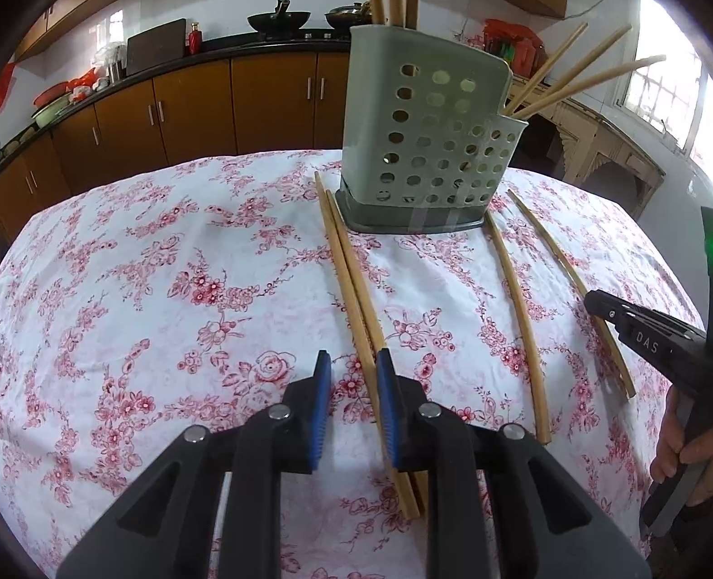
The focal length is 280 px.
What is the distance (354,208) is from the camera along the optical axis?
0.636 ft

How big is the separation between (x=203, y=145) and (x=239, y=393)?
1384mm

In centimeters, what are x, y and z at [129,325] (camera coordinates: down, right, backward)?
(2.2, -14.0, -12.8)

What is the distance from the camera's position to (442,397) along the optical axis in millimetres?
127

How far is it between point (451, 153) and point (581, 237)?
244 mm

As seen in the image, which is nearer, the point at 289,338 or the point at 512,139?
the point at 289,338

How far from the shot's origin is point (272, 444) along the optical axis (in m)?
0.06

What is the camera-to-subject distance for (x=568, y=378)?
13.7 cm

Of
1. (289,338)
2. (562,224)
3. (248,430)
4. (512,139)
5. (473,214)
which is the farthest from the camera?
(562,224)

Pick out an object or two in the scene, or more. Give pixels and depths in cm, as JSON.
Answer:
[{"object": "table", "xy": [129, 290], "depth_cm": 14.3}, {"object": "grey-green perforated holder", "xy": [428, 146], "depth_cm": 15.3}]

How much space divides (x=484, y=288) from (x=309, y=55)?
4.079ft

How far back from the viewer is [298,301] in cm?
15.6

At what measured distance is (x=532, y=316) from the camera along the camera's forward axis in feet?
0.55

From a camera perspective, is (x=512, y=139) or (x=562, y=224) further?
(x=562, y=224)

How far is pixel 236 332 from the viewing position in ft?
0.45

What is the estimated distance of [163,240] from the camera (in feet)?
0.58

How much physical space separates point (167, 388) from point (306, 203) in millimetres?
170

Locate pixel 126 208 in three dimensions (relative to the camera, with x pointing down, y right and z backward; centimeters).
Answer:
(-8.2, -23.1, -20.0)
